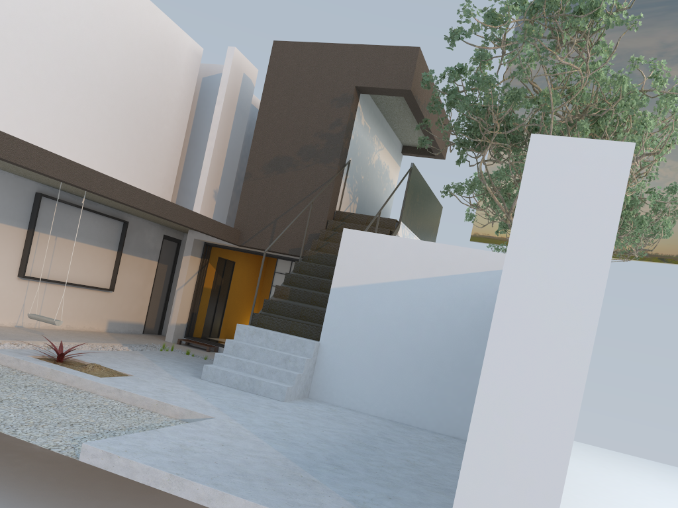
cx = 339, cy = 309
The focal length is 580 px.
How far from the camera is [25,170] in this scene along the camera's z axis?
25.1 feet

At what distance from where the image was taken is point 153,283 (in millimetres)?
11643

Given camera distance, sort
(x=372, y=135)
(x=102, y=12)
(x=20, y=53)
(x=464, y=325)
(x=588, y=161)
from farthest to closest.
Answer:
1. (x=372, y=135)
2. (x=102, y=12)
3. (x=20, y=53)
4. (x=464, y=325)
5. (x=588, y=161)

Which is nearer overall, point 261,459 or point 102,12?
point 261,459

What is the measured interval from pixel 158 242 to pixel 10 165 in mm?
4182

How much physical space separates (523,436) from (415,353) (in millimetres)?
4273

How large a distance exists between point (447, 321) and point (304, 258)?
3.04 metres

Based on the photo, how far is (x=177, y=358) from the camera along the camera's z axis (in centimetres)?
861

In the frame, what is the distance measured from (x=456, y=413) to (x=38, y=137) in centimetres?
706

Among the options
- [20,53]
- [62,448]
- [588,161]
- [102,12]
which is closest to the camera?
[588,161]

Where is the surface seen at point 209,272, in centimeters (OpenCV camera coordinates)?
(-263, -75, 1188)

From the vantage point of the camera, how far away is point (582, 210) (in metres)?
2.86

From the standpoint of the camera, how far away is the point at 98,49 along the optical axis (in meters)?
9.23

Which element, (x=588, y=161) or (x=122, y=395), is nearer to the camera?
(x=588, y=161)

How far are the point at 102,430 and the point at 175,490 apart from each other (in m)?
1.34

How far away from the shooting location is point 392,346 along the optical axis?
23.8 feet

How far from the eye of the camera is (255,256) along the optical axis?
44.4ft

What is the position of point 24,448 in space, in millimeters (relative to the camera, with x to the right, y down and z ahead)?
(-3040, 1343, 5645)

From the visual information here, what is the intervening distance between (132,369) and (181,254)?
571cm

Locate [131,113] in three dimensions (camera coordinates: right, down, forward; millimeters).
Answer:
(-3602, -3401, 10144)

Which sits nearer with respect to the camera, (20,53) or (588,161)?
(588,161)

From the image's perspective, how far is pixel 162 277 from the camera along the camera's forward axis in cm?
1191

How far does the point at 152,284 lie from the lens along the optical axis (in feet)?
38.0
